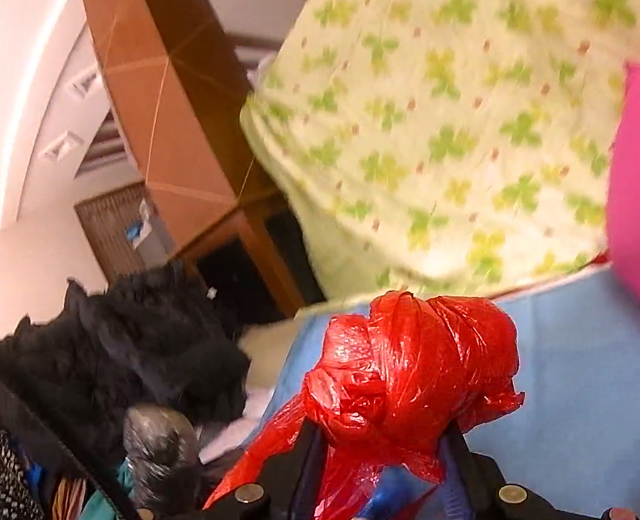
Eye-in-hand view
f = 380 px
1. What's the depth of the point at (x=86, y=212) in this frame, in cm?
415.2 centimeters
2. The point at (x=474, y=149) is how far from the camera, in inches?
33.5 inches
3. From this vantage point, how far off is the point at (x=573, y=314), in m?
0.459 meters
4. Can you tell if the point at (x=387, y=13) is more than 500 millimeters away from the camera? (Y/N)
Y
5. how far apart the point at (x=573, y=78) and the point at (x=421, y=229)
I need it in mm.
506 millimeters
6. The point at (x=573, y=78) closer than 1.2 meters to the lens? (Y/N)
Y
